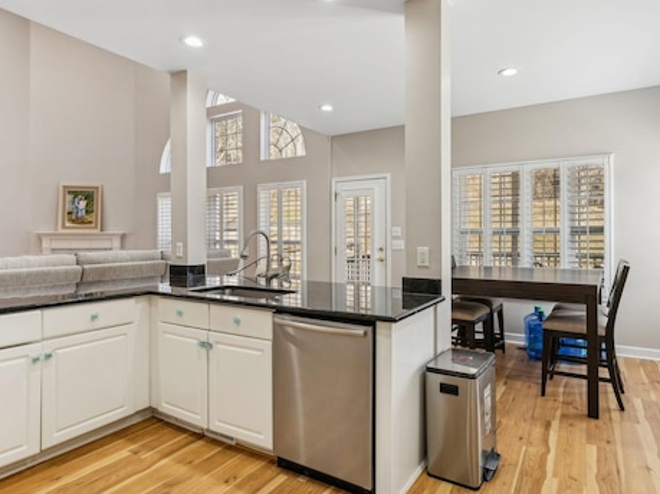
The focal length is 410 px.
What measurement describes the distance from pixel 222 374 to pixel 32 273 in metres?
1.63

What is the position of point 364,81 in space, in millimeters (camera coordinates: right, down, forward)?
(315, -1470, 3681)

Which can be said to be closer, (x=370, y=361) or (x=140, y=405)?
(x=370, y=361)

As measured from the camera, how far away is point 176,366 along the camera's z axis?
2.49 meters

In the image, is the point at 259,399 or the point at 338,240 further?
the point at 338,240

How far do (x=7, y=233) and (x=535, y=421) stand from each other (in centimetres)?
740

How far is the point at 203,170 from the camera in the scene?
3453 mm

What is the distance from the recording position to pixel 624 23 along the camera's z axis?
8.59ft

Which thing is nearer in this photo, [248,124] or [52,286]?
[52,286]

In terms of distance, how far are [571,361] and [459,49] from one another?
2399 millimetres

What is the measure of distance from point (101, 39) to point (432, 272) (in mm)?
2723

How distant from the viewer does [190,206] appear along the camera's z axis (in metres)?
3.35

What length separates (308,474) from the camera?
201 centimetres

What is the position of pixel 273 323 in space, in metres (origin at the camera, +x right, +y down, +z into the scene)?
(-0.28, 0.39, 2.07)

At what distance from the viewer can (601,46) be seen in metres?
2.95

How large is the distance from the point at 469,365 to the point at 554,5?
2146mm

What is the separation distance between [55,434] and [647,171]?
4.95m

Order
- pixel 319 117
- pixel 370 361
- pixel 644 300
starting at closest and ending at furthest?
pixel 370 361 → pixel 644 300 → pixel 319 117

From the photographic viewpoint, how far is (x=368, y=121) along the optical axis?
198 inches

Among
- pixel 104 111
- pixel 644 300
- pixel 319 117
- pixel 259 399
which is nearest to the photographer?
pixel 259 399

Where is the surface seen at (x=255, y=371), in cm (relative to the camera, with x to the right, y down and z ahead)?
(-38, 65, 215)

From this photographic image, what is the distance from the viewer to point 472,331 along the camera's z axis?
3.30 meters

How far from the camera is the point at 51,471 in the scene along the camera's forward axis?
2.11m
